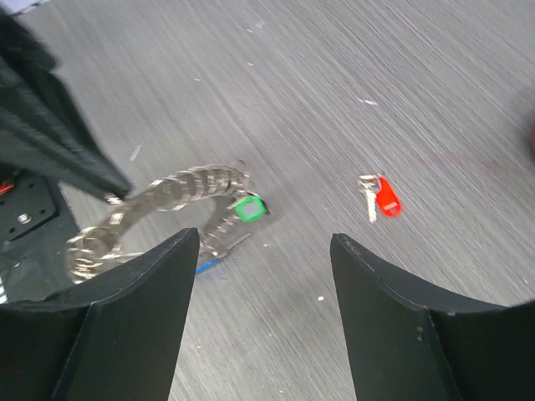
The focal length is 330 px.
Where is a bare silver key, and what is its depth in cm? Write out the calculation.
Position in the image: (370, 184)
Endpoints: (369, 175), (369, 221)
Span in pixels = 221 − 175 = 46 px
Physical span ≈ 5.3 cm
Distance from the camera = focal length × physical span ÷ span in pixels = 330 × 5.3 ÷ 46 = 38.0 cm
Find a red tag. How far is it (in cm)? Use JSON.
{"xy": [389, 204], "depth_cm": 35.8}
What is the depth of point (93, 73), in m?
0.446
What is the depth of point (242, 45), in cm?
43.9
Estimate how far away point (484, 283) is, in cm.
32.8
